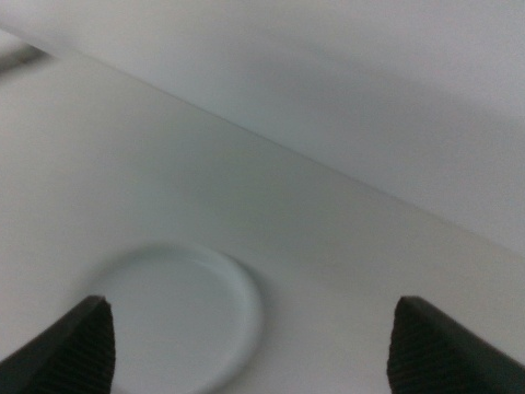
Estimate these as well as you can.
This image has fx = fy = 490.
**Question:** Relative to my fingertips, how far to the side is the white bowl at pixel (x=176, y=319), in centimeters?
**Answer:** 6.3 centimeters to the left, roughly.

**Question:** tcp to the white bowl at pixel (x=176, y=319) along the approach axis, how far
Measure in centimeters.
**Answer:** About 33.1 centimeters.

